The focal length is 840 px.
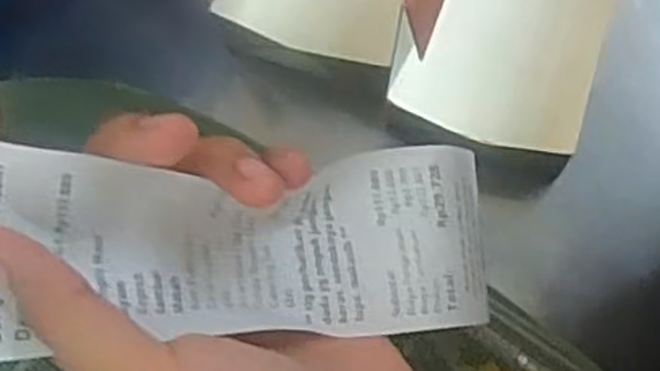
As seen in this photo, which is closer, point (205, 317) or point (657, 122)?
point (205, 317)

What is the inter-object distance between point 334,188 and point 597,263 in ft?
0.986

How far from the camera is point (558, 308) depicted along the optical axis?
1.621ft

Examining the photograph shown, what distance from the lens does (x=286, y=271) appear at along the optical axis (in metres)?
0.244

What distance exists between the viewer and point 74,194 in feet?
0.713

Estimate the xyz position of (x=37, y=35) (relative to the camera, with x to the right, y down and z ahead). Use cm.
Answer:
(-18.2, -9.2, 55.8)

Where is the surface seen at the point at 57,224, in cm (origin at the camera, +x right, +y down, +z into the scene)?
(-6.9, 1.1, 22.0)

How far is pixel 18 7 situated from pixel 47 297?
0.411 metres

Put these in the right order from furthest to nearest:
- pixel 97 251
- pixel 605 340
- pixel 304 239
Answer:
pixel 605 340 → pixel 304 239 → pixel 97 251

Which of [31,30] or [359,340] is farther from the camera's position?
[31,30]

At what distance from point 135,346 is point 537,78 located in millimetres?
362

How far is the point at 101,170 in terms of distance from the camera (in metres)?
0.215

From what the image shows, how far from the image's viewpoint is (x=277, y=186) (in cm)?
21.4

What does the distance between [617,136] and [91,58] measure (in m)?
0.336

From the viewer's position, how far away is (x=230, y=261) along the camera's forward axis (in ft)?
0.788

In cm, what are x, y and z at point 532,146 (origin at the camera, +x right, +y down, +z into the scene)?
(11.3, -2.1, 46.5)

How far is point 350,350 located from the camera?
0.234m

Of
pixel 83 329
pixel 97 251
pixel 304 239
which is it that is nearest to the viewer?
pixel 83 329

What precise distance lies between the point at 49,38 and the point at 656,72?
0.382 m

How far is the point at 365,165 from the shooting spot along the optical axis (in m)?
0.258

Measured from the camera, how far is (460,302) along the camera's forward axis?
253 millimetres

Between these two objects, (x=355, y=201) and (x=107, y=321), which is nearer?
(x=107, y=321)

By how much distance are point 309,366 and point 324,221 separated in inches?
1.99
